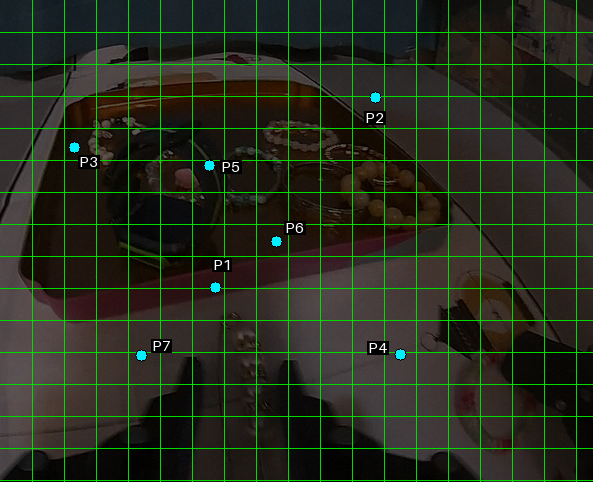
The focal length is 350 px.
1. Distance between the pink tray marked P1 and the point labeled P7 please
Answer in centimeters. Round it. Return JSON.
{"value_cm": 4}
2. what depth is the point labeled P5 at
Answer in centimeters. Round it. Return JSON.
{"value_cm": 14}
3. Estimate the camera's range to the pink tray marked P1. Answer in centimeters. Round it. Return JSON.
{"value_cm": 15}
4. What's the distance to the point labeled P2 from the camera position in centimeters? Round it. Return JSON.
{"value_cm": 41}
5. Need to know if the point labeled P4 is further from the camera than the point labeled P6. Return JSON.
{"value": false}
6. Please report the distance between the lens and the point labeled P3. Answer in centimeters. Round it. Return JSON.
{"value_cm": 24}
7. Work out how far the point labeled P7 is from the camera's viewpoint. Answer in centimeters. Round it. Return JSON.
{"value_cm": 12}
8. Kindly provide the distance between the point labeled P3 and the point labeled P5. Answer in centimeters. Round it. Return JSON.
{"value_cm": 18}
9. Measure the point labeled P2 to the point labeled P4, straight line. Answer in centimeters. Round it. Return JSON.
{"value_cm": 36}
